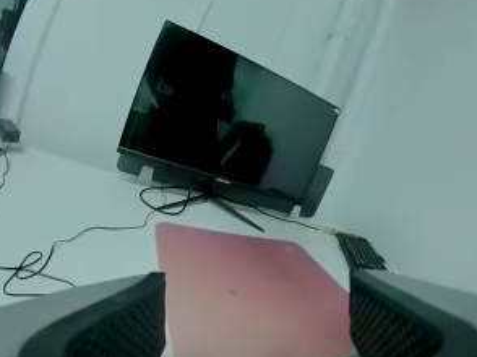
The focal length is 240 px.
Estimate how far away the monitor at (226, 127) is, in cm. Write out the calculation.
Actual size ≈ 37.4 cm
Edge pixels: (204, 181), (254, 63)
Size in the image = √((254 - 204)² + (181 - 63)²) = 128 px
Distance = focal length · actual size / size in the image = 240 · 37.4 / 128 = 70.1 cm
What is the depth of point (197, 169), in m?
0.687
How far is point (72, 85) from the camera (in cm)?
65.2
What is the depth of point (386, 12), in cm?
107.6
